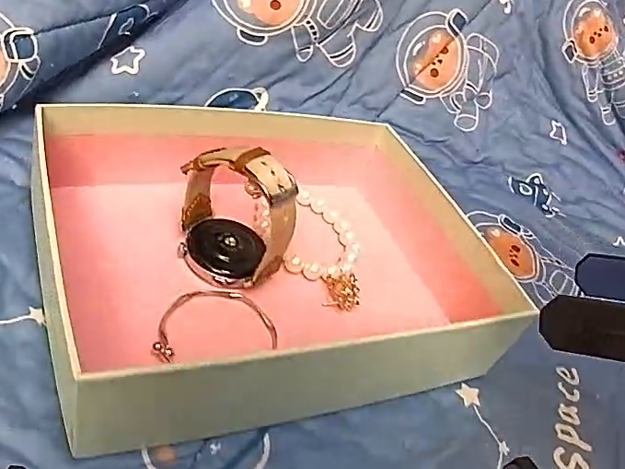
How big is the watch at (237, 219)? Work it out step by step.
Physical span: about 6.2 cm
Opposite edges: (236, 286), (240, 147)
Apparent span = sqrt((240 - 236)^2 + (286 - 147)^2) = 139 px
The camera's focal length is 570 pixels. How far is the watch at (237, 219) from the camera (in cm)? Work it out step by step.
Distance from the camera = focal length * physical span / apparent span = 570 * 6.2 / 139 = 25.4 cm
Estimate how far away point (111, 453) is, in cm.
18.6
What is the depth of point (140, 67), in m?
0.315
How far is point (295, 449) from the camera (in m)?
0.210
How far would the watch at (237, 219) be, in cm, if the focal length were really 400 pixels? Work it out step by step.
Distance from the camera = focal length * physical span / apparent span = 400 * 6.2 / 139 = 17.8 cm
